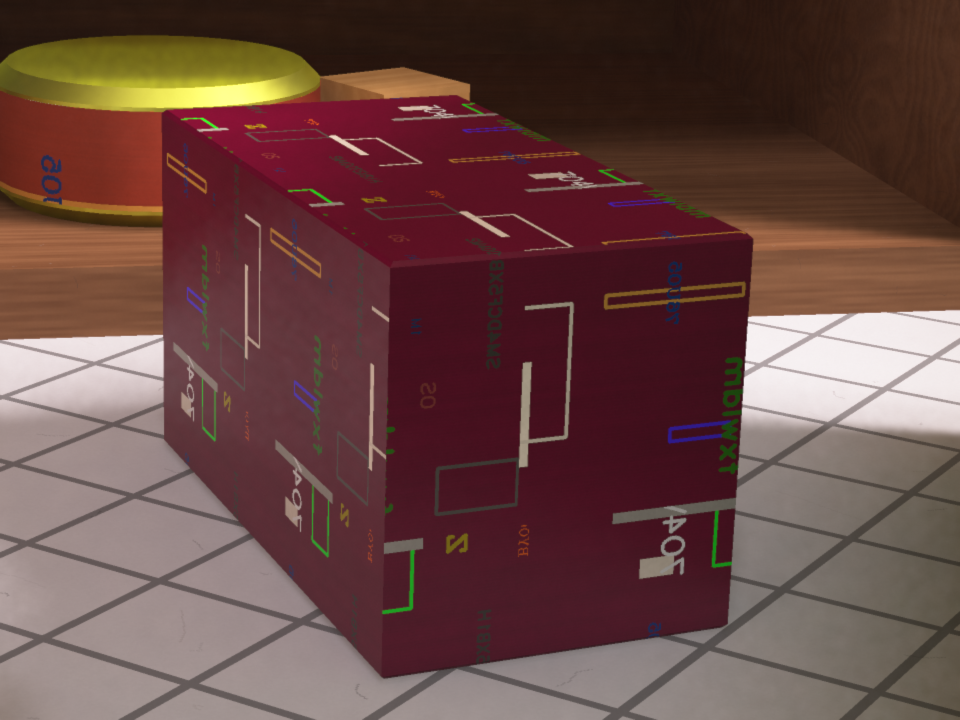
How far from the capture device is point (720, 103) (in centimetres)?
77.8

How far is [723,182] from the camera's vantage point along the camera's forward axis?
0.667 m

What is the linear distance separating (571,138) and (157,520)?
0.967ft

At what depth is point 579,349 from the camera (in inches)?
15.16

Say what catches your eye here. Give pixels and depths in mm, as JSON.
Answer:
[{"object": "box", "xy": [454, 375], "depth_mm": 377}]

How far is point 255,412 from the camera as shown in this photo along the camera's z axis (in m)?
0.436

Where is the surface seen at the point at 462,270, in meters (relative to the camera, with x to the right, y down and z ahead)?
(-0.003, -0.014, 0.373)

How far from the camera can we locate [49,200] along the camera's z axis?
1.963 feet

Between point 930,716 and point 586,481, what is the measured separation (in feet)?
0.218

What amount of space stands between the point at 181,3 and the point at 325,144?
392 mm

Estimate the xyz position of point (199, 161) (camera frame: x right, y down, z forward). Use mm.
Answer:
(-53, -37, 454)

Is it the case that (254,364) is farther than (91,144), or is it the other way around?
(91,144)

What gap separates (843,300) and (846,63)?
0.120 meters

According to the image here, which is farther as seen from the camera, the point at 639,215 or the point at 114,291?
the point at 114,291

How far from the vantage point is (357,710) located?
37.7 cm

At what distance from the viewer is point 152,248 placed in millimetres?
579

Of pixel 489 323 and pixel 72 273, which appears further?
pixel 72 273

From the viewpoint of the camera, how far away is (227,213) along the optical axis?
0.441 m
